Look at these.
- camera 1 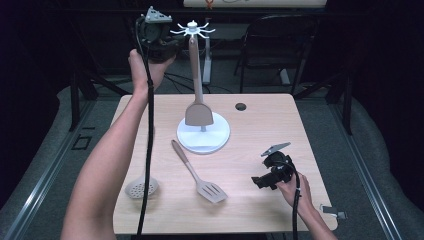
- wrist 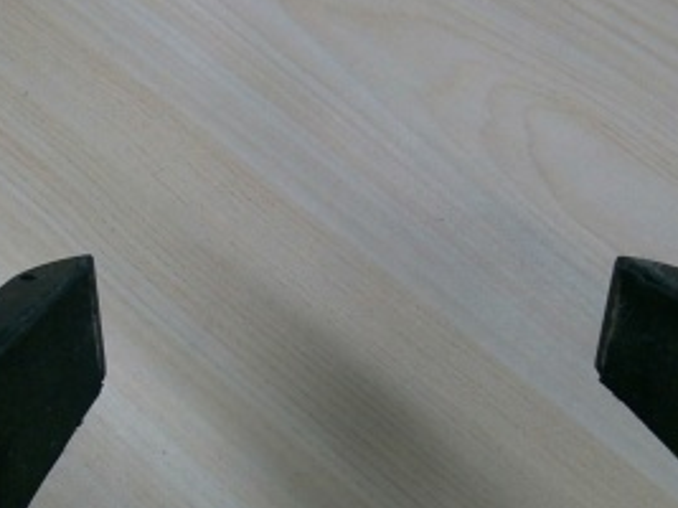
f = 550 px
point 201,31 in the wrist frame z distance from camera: 17 cm
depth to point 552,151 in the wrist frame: 17 cm
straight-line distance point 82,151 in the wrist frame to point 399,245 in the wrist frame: 10 cm
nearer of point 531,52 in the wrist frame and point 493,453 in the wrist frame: Point 493,453 in the wrist frame
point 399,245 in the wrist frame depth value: 16 cm
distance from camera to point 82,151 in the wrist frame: 16 cm
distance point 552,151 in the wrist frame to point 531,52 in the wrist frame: 3 cm
